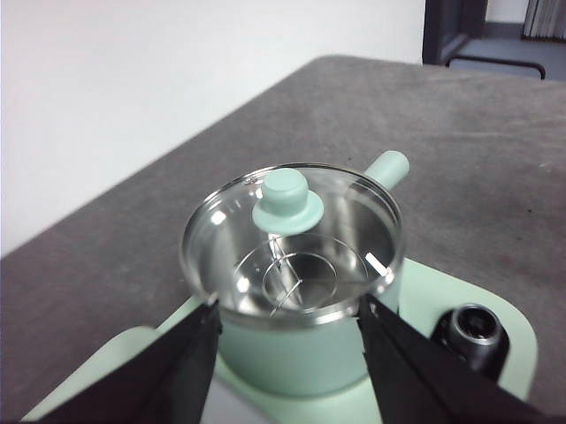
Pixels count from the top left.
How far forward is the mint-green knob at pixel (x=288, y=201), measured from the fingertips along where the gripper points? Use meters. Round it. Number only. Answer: 0.14
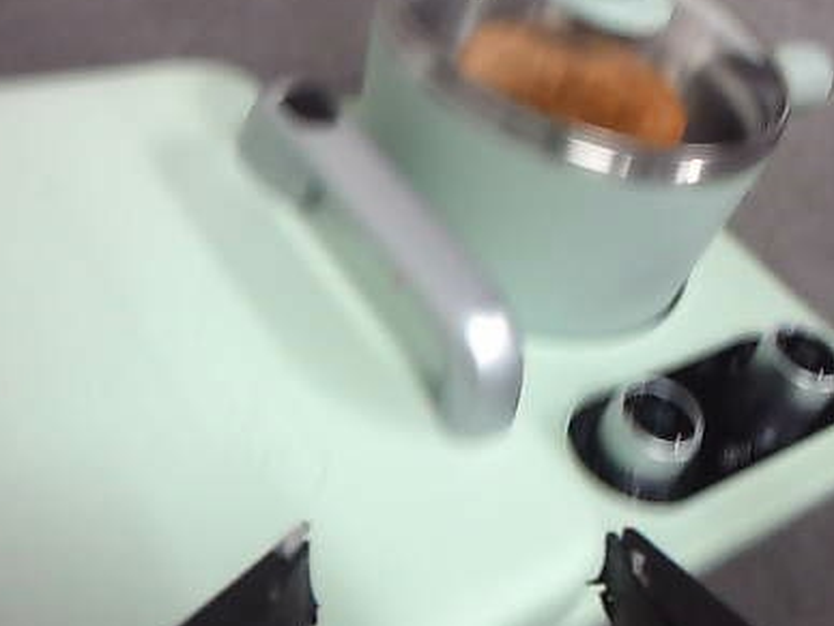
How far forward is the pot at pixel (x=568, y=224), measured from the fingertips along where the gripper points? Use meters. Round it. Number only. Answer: 0.22
